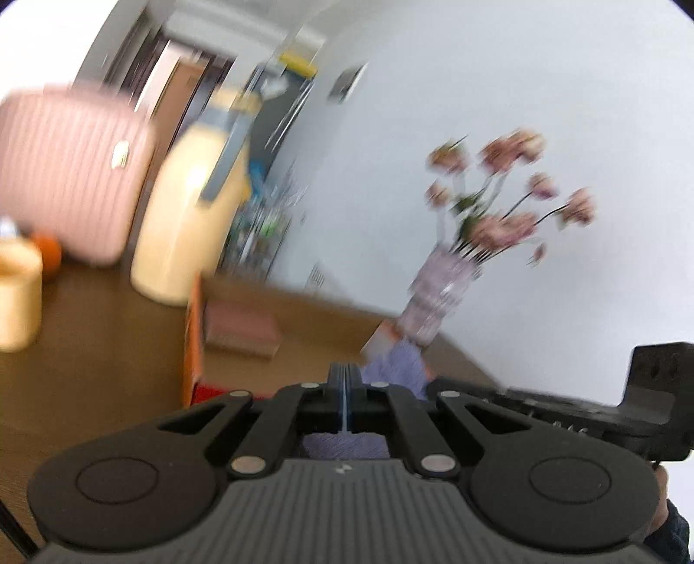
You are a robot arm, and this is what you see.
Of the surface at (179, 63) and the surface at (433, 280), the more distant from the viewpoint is the surface at (179, 63).
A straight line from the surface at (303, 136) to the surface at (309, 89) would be 0.70 m long.
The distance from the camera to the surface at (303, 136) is 2.46 m.
